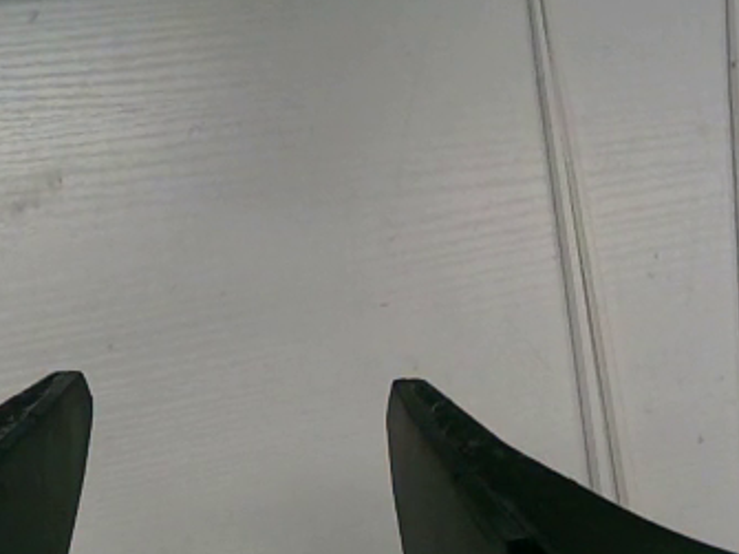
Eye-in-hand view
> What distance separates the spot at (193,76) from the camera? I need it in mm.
~311 mm.
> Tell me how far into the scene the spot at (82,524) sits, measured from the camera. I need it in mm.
~296 mm.
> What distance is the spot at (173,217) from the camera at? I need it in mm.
~307 mm.
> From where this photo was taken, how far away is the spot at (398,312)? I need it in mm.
~325 mm.
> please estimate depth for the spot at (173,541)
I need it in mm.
~303 mm.
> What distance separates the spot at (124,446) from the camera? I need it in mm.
~300 mm.
